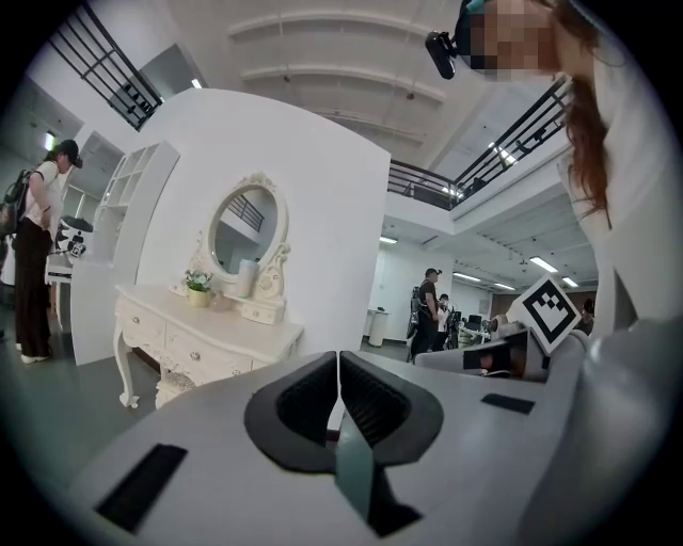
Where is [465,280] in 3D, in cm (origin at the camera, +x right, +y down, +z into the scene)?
(400.8, 25.2, 442.0)

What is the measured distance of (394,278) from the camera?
3844 millimetres

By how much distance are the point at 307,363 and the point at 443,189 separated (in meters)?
4.185

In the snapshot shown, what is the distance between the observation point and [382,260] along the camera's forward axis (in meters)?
3.854

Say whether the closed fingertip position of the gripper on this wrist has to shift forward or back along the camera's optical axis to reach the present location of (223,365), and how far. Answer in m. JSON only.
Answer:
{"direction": "forward", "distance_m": 0.289}

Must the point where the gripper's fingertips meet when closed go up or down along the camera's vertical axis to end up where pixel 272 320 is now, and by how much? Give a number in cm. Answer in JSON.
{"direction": "down", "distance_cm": 16.8}

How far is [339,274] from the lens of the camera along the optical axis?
0.894 metres

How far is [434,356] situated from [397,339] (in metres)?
4.126

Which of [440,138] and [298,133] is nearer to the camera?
[298,133]

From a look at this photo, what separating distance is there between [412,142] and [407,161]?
80.6 centimetres

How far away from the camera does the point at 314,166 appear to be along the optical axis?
947 millimetres

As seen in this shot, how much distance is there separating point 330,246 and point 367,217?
29.6 centimetres

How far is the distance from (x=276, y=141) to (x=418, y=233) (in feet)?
9.746

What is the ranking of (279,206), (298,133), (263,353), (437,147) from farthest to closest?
(437,147) → (298,133) → (279,206) → (263,353)

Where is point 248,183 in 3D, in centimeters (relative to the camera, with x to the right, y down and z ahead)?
(-59.0, -56.9, 86.4)

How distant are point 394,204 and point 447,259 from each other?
8.420ft

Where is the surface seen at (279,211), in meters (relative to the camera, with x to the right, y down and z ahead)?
(-0.358, -0.357, 0.864)

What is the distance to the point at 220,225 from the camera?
88.6cm

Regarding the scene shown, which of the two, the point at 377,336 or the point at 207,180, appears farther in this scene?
the point at 377,336

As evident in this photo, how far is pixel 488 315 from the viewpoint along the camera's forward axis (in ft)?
14.315

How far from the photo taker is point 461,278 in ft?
14.436

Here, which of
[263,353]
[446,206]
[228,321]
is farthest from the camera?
[446,206]

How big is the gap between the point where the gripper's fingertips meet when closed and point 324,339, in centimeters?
81.2

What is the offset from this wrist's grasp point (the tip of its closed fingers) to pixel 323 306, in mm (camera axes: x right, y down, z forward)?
(-102, 131, 761)

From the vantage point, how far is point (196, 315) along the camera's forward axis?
1.716 feet

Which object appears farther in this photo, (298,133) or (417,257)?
(417,257)

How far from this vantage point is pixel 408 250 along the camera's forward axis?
154.35 inches
